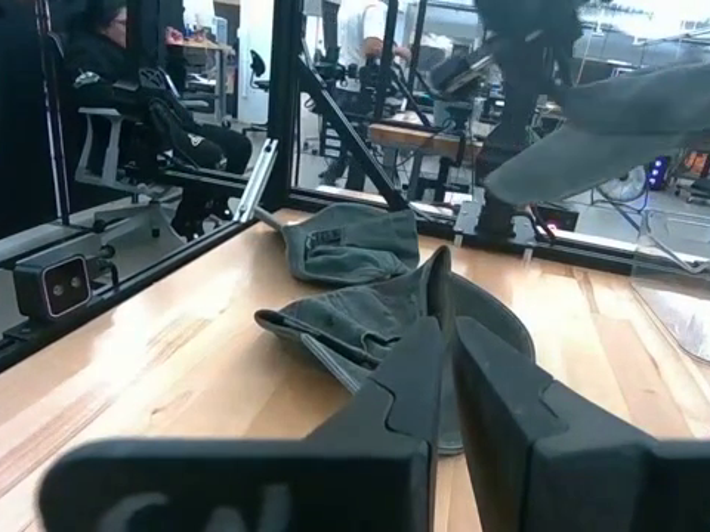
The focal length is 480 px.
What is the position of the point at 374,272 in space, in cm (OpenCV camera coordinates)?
(2.7, 0.9, 62.1)

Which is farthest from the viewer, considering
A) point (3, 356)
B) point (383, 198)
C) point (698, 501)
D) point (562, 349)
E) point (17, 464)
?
point (383, 198)

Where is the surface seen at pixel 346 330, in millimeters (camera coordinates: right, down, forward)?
(-6, 57, 426)

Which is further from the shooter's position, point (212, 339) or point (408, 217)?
point (408, 217)

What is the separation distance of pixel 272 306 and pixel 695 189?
458.4 cm

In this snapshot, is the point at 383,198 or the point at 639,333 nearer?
the point at 639,333

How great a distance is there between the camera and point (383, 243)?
28.07 inches

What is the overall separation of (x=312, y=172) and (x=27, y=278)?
59.0 cm

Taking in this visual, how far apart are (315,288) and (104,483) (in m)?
0.544

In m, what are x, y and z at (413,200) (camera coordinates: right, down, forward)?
(0.113, -0.125, 0.913)

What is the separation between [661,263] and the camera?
73.0cm

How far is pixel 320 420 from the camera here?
0.361 metres

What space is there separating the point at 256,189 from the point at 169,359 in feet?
1.450

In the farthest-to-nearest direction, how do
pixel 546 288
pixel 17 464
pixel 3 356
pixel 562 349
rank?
pixel 546 288, pixel 562 349, pixel 3 356, pixel 17 464

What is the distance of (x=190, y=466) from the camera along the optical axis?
3.6 cm

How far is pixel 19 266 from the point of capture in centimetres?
42.1

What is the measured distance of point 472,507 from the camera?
29.4cm

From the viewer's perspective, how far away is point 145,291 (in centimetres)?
52.4

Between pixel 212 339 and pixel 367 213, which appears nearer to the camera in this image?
pixel 212 339

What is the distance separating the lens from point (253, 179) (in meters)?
0.814

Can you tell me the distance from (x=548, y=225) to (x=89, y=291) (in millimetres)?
679

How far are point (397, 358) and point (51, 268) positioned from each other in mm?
434

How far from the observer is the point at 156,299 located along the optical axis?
509 millimetres
